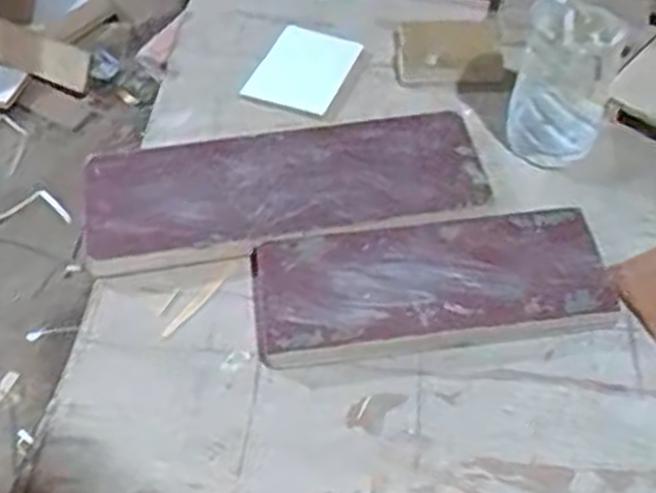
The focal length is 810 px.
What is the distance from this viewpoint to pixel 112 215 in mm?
540

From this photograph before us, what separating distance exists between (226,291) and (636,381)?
0.262m

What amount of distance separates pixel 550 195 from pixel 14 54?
152.4 cm

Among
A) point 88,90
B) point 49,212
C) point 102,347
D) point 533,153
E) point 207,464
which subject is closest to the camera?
point 207,464

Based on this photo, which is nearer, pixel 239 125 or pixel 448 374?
pixel 448 374

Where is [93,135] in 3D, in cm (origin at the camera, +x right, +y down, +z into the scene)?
(-49.0, -23.1, 171.8)

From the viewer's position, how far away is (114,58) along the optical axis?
6.248ft

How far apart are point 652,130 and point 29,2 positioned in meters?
1.787

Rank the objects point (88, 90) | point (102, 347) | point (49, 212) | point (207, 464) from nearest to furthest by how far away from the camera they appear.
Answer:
1. point (207, 464)
2. point (102, 347)
3. point (49, 212)
4. point (88, 90)

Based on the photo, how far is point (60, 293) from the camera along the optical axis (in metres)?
1.517

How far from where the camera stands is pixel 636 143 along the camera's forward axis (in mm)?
603

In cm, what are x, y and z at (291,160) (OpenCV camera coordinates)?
(-2.5, -6.0, 57.3)

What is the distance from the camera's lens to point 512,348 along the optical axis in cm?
49.7

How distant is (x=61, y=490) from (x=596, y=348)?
0.323 meters

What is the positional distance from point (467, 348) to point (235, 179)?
19.7 centimetres

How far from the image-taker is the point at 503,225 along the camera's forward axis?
53.5 centimetres

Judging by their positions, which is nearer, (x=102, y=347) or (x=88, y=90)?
(x=102, y=347)

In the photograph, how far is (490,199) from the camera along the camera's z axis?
21.71 inches

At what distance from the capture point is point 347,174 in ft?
1.856

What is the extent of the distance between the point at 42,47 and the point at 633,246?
59.85 inches

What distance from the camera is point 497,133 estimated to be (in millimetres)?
608

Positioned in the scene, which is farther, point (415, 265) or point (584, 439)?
point (415, 265)

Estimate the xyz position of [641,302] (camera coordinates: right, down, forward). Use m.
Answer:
(0.199, 0.035, 0.508)
